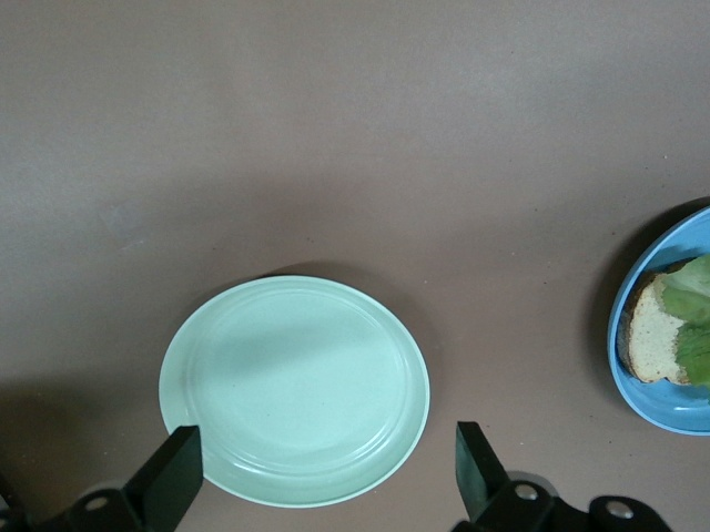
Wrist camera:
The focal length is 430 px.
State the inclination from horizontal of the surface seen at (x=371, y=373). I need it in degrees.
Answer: 7 degrees.
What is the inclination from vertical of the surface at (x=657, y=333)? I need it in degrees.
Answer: 86 degrees.
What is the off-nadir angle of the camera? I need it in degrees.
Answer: 17 degrees.
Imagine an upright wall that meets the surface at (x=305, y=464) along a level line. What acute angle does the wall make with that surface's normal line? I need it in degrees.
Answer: 18 degrees.
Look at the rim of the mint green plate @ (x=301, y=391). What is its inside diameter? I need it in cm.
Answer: 18.9 cm.
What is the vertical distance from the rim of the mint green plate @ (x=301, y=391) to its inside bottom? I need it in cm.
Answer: 2.2 cm.
